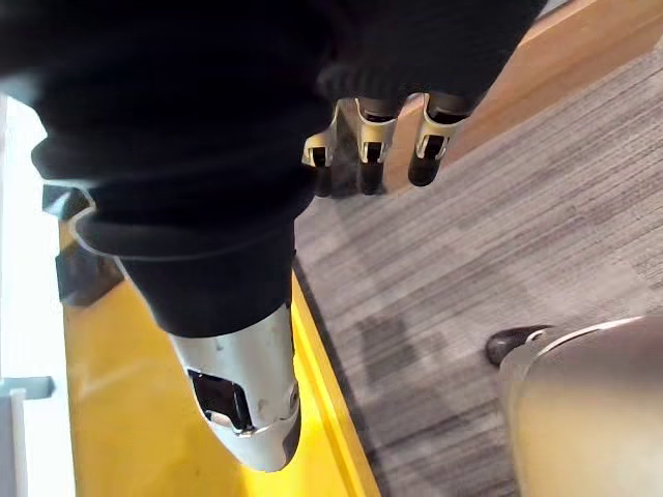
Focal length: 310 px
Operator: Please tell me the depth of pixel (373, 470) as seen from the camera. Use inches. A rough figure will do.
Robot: 22 inches.
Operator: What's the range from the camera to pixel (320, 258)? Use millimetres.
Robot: Close to 693 millimetres.
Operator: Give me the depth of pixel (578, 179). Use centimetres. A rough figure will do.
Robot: The depth is 53 centimetres.
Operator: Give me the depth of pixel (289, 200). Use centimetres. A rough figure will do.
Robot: That's 6 centimetres.
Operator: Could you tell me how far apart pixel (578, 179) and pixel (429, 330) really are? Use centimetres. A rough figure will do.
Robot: About 36 centimetres, straight-line.
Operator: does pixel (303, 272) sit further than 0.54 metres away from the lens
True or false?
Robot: True.
